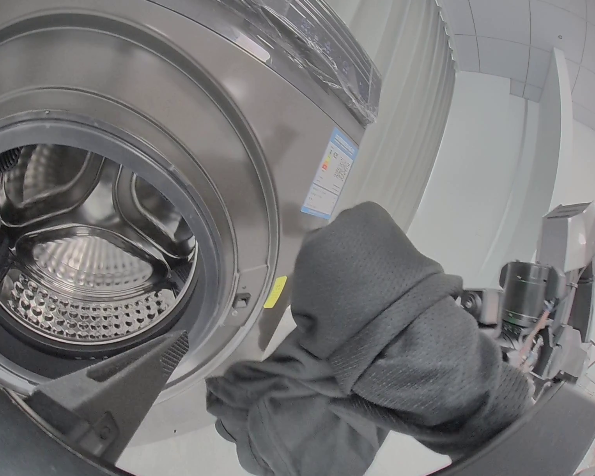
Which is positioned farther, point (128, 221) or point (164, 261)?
point (164, 261)

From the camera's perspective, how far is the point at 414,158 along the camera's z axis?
1508 millimetres

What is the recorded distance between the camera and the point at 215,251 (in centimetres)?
19.3

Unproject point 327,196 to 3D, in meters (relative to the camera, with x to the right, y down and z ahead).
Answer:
(0.040, -0.054, 0.264)

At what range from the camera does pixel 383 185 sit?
1317 mm

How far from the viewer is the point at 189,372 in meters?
0.251

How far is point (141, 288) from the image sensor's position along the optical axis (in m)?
0.438

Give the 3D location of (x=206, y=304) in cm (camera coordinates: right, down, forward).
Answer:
(-10.5, 7.9, 21.6)

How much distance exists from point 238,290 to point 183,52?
246mm

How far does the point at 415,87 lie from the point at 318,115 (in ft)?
4.889

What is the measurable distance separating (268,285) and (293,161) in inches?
6.40

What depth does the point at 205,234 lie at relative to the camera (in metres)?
0.177

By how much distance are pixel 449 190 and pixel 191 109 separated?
2.503m

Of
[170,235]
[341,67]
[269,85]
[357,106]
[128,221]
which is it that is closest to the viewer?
[269,85]

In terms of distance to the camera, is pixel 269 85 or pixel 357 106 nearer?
pixel 269 85

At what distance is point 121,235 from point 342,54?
507 millimetres

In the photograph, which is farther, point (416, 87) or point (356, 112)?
point (416, 87)

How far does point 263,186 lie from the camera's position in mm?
195

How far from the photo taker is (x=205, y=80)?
114 millimetres

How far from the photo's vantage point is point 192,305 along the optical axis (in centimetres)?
24.1

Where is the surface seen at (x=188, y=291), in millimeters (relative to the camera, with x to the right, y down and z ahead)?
(-157, 79, 266)

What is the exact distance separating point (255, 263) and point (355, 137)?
0.209 meters

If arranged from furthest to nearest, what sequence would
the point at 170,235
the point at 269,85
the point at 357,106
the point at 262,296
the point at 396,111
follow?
the point at 396,111, the point at 170,235, the point at 262,296, the point at 357,106, the point at 269,85
